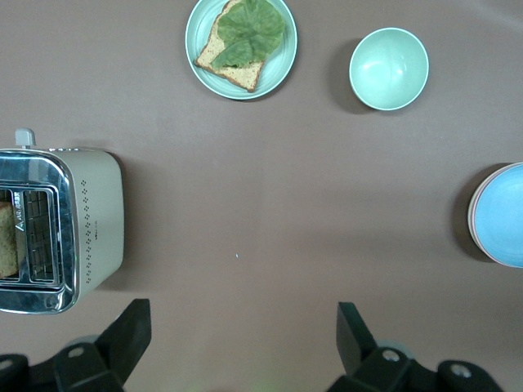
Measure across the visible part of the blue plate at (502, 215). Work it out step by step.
Actual size ≈ 16.8 cm
Edges: (494, 171), (494, 260)
Apparent size = 260 - 171 = 89 px
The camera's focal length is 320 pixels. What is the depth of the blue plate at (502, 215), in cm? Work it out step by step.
Depth = focal length × actual size / apparent size = 320 × 16.8 / 89 = 60.4 cm
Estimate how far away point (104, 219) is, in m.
0.54
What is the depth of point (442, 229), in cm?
62.5
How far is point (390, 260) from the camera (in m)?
0.64
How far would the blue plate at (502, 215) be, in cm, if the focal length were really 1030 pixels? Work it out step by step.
Depth = focal length × actual size / apparent size = 1030 × 16.8 / 89 = 194.4 cm
